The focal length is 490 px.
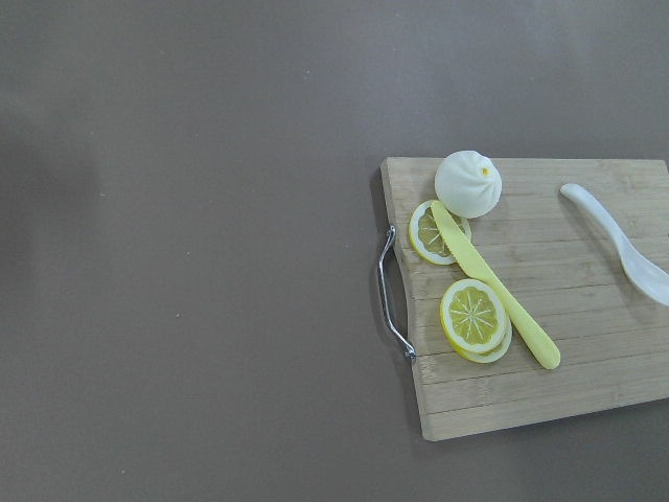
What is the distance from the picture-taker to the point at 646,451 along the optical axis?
0.43 m

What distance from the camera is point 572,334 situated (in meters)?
0.43

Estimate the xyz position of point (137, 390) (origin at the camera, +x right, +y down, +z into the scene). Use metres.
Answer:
(-0.135, 0.094, 0.333)

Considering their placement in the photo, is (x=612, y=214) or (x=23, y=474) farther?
(x=612, y=214)

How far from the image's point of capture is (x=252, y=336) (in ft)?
1.20

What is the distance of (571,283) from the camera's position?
0.44 m

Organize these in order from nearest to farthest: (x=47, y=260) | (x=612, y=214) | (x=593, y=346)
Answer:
(x=47, y=260) → (x=593, y=346) → (x=612, y=214)

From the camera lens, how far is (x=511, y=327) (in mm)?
411

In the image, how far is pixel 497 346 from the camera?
15.42 inches

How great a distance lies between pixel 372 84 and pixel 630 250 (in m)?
0.29

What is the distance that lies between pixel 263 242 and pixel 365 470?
0.620ft

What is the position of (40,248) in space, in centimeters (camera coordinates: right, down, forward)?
(-20.8, -0.4, 34.2)

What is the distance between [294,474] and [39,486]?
0.16 metres

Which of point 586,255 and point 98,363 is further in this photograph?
point 586,255

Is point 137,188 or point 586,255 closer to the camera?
point 137,188

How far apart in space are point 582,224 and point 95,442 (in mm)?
447

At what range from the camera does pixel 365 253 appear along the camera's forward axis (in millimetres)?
410

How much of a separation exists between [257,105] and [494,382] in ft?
1.00

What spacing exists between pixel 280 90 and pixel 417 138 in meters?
0.13

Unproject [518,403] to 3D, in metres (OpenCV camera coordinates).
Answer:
(0.149, 0.121, 0.395)

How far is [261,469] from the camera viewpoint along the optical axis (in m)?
0.34

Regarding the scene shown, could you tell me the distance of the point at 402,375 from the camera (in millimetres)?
388

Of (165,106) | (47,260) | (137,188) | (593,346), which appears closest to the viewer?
(47,260)
